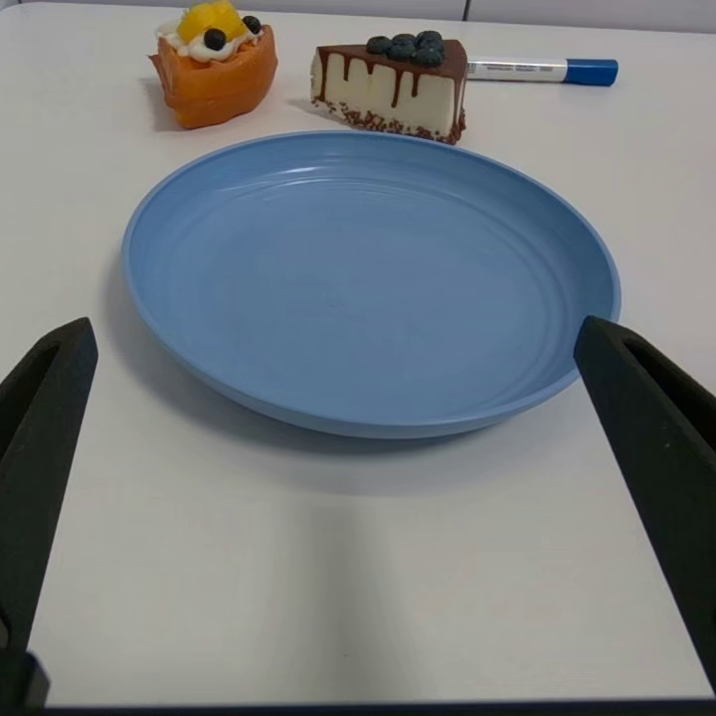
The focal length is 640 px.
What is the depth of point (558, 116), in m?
0.43
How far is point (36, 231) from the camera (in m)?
0.31
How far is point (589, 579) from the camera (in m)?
0.19
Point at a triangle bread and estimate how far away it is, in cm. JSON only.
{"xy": [215, 67], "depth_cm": 37.6}
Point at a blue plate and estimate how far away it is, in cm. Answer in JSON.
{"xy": [370, 283], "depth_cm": 28.1}
